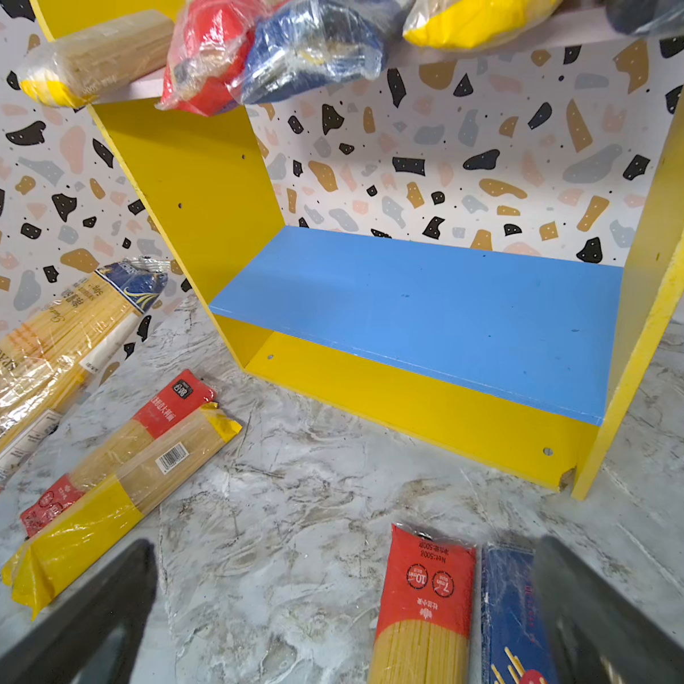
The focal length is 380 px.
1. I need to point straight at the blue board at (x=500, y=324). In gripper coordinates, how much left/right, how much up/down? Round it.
right 17 cm, down 9 cm
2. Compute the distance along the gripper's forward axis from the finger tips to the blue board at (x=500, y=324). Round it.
31 cm
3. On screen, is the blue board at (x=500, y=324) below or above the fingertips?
above
